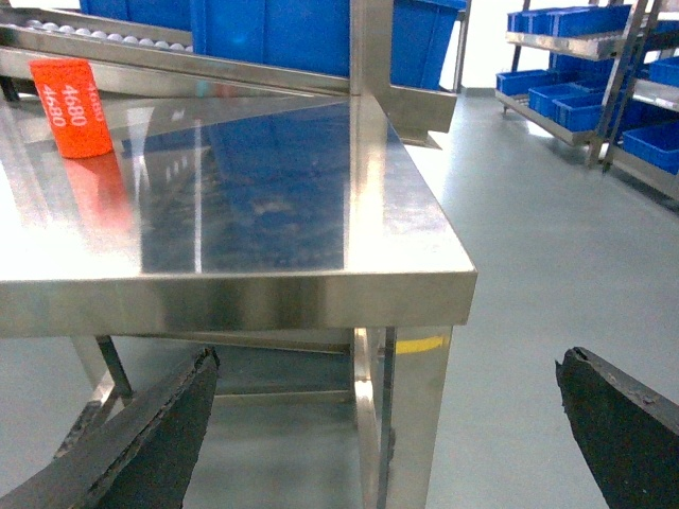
Project the fingertip-to-round orange capacitor at column 65, row 80 vector onto the approach axis: how long is it?

Roughly 32.6 centimeters.

how much do we translate the arm in the plane normal to the approach direction to target the round orange capacitor at column 65, row 80

Left: 26.4 centimeters, then up: 2.4 centimeters.

